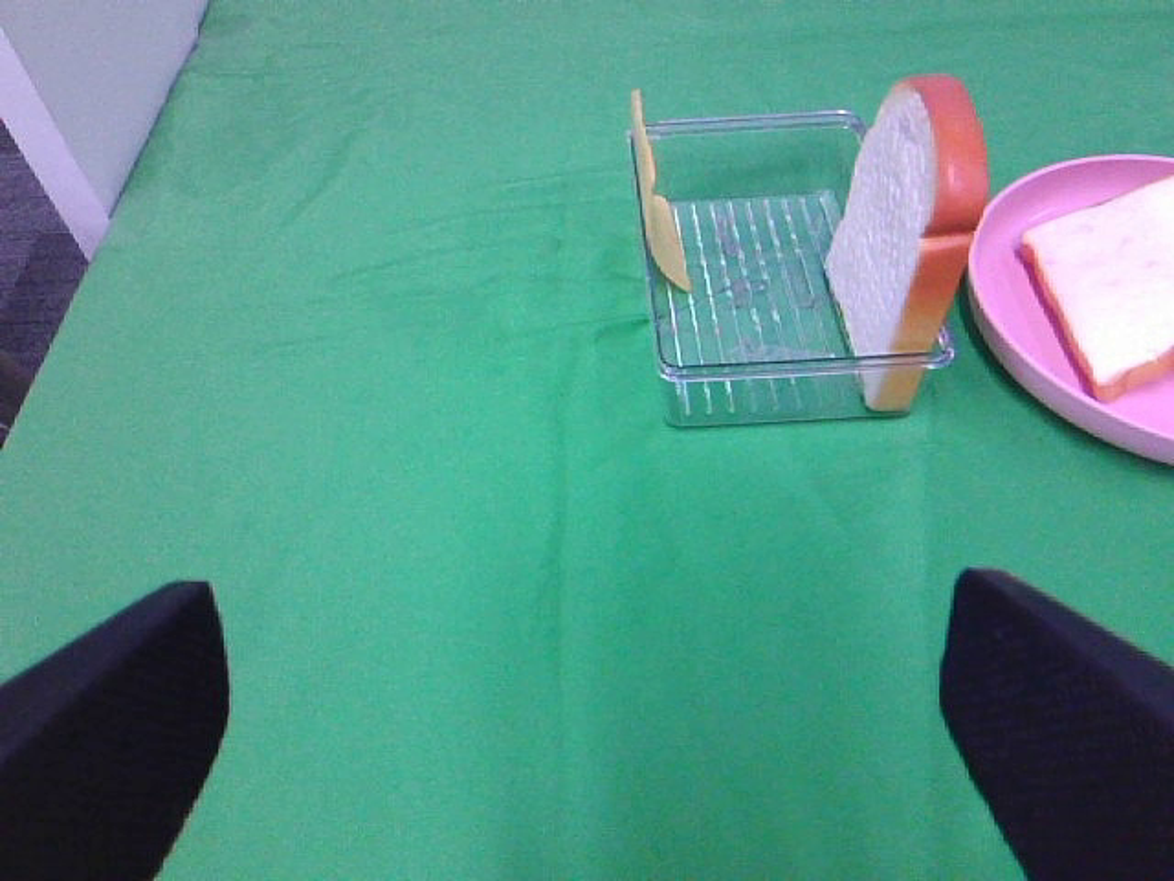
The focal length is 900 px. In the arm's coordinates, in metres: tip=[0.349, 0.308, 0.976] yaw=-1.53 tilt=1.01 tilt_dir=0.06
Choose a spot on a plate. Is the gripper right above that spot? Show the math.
Plate: at (1028, 311)
Going straight down, the gripper lands: below the picture
Error right in the picture ≈ 0.232 m
Error up in the picture ≈ 0.281 m
Picture right, in the arm's axes = (cos(yaw), sin(yaw)) = (cos(-1.53), sin(-1.53)) = (0.041, -0.999)
Picture up, in the arm's axes = (-sin(yaw), cos(yaw)) = (0.999, 0.041)
Move = error right × picture right + error up × picture up = 0.232 × (0.041, -0.999) + 0.281 × (0.999, 0.041) = (0.290, -0.220) m
Target = tip + move = (0.349, 0.308) + (0.290, -0.220) = (0.639, 0.088) m
Distance to move = √(0.290² + (-0.220)²) = 0.364 m
Lined up (within 0.02 m)? 0.364 ≥ 0.02, so no
